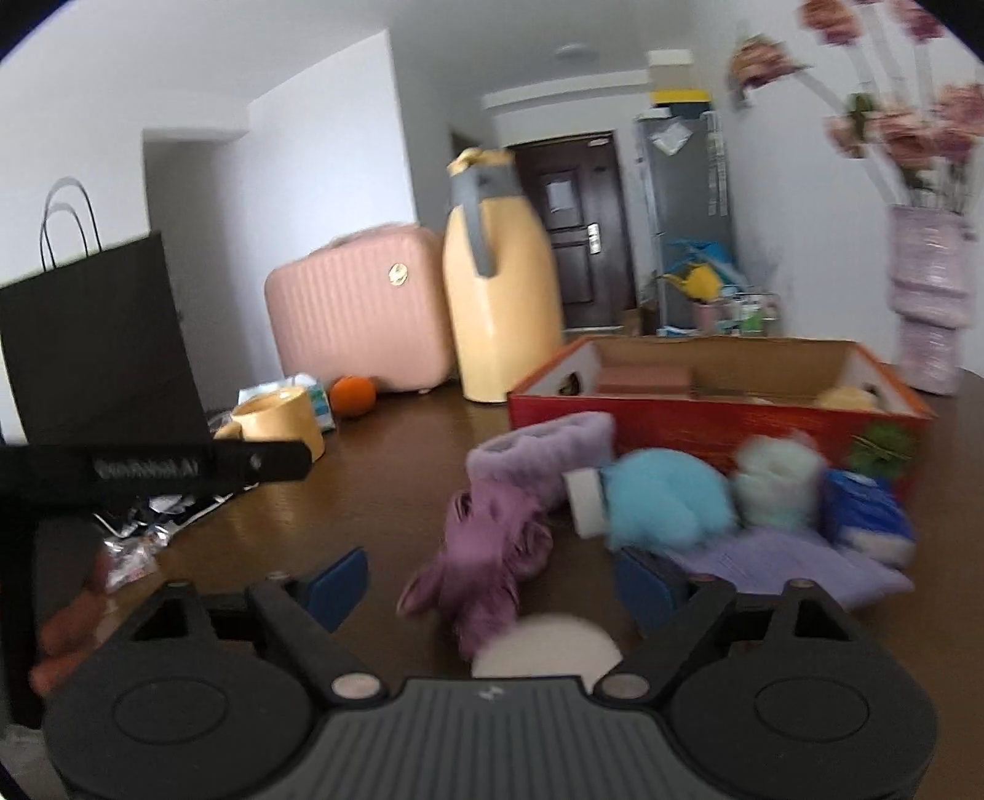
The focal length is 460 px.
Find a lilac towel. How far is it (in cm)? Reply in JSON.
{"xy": [534, 456], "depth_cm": 29.0}
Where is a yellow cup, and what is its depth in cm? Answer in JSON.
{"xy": [281, 415], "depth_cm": 44.1}
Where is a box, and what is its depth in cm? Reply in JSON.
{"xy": [753, 387], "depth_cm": 45.3}
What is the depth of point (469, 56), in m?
2.67
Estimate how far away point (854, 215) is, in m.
0.84
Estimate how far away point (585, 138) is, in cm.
381.6
